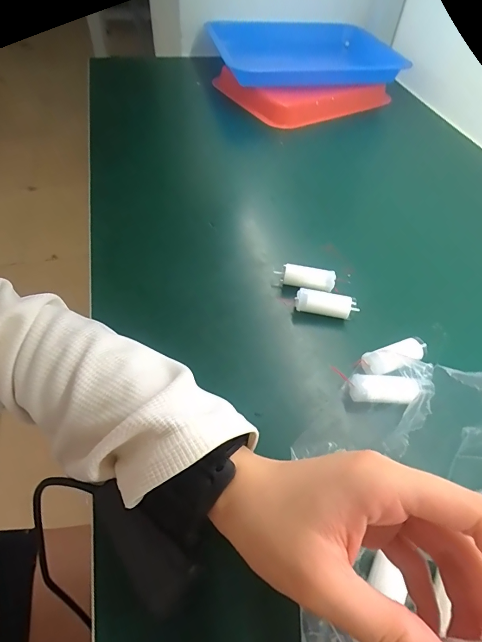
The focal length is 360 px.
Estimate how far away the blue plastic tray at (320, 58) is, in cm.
72.6
